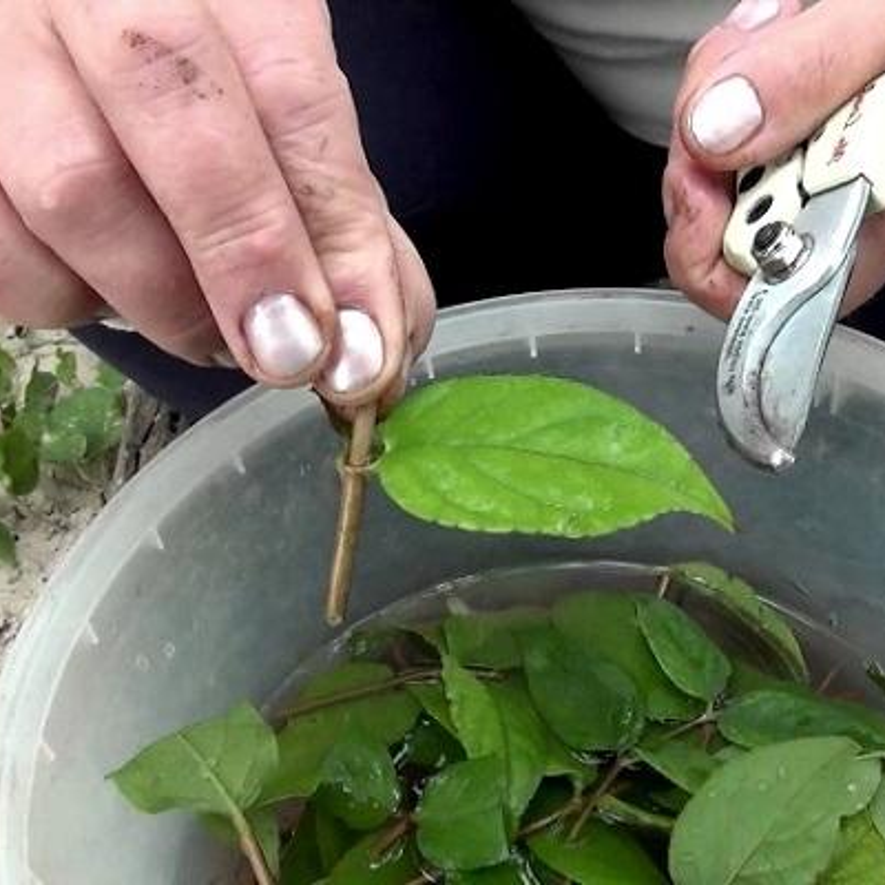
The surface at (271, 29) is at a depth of 17.6in.
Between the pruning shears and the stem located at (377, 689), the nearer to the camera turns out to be the pruning shears.
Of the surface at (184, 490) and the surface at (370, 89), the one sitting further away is the surface at (370, 89).
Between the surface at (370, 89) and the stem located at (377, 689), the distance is 6.0in.
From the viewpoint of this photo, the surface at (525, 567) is 24.8in away.
